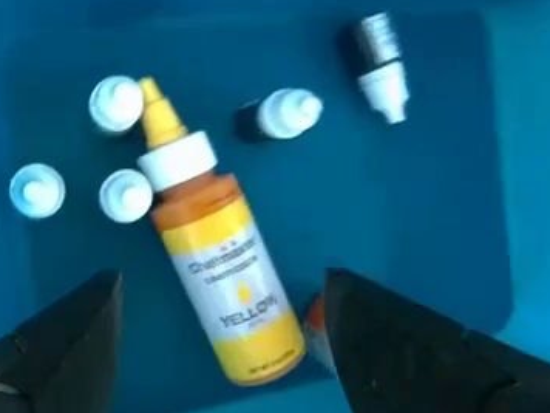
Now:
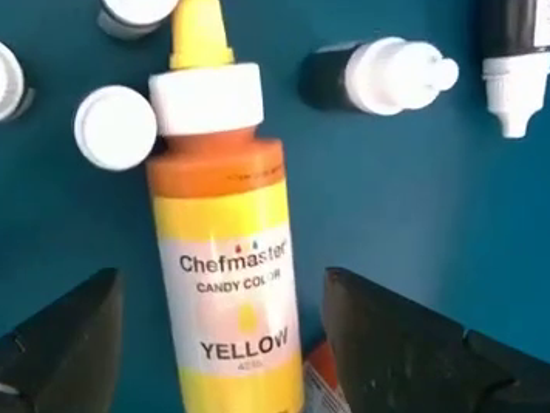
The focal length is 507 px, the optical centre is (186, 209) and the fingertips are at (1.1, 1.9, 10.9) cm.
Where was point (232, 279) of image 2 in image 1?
[226, 269]
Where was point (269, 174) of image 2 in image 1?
[230, 195]
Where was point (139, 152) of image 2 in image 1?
[144, 206]
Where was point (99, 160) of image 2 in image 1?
[120, 218]
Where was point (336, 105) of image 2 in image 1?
[262, 139]
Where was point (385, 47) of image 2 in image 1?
[276, 97]
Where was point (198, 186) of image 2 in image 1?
[186, 216]
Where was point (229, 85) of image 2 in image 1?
[188, 148]
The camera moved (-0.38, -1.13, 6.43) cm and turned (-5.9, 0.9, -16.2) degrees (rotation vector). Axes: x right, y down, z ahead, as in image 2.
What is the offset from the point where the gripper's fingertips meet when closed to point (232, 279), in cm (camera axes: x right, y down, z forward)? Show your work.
Same point in image 1: (226, 269)
Lens distortion: small
With the camera's turn undone = (226, 269) rotated by (5.9, -0.9, 16.2) degrees = (207, 225)
Disparity in y = 225 - 279 = -54 px
Pixels from centre = 225 - 209 = 16 px
Depth = (focal length * move down - pixels from centre * move ahead) / disparity = (507 * (-1.13) - 16 * 6.43) / (-54) = (-572.91 - 102.88) / (-54) = -675.79 / (-54) = 12.5 cm
Right of the camera = (x - centre x) * depth / focal length = (232 - 186) * 12.5 / 507 = 1.1 cm
Down from the camera = (y - centre y) * depth / focal length = (279 - 209) * 12.5 / 507 = 1.7 cm
Offset = (right, down, depth) - fingertips = (1.1, 1.7, 12.5) - (1.1, 1.9, 10.9) = (0.0, -0.2, 1.6) cm
Between the fingers? no
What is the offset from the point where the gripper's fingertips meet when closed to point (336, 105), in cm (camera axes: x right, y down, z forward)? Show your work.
Same point in image 1: (262, 139)
Lens distortion: small
With the camera's turn undone = (262, 139) rotated by (5.9, -0.9, 16.2) degrees = (279, 109)
Disparity in x = 279 - 336 = -57 px
Pixels from centre = 279 - 186 = 93 px
Depth = (focal length * move right - pixels from centre * move ahead) / disparity = (507 * (-0.38) - 93 * 6.43) / (-57) = (-192.66 - 597.99) / (-57) = -790.65 / (-57) = 13.9 cm
Right of the camera = (x - centre x) * depth / focal length = (336 - 186) * 13.9 / 507 = 4.1 cm
Down from the camera = (y - centre y) * depth / focal length = (105 - 209) * 13.9 / 507 = -2.9 cm
Offset = (right, down, depth) - fingertips = (4.1, -2.9, 13.9) - (1.1, 1.9, 10.9) = (3.0, -4.8, 3.0) cm
Between the fingers? no
